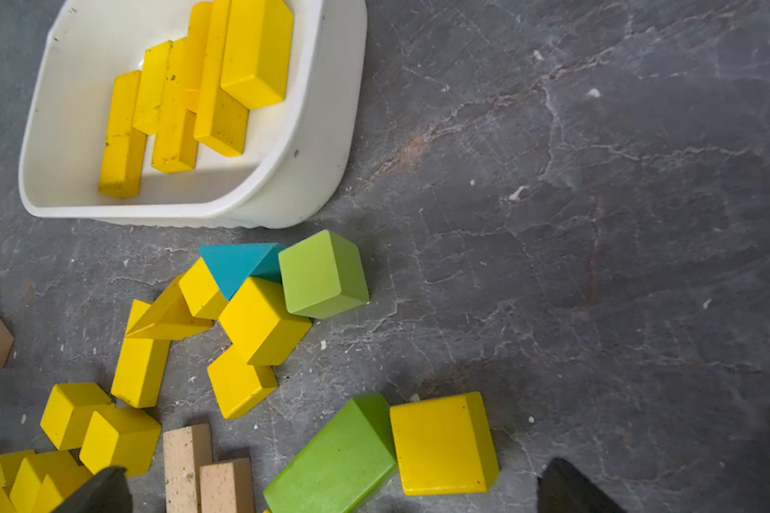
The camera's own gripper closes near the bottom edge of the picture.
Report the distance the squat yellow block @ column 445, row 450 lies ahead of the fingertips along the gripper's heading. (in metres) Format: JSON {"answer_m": 0.041}
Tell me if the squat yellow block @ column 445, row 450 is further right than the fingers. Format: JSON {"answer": true}
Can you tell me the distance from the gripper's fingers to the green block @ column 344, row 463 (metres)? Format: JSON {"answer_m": 0.074}
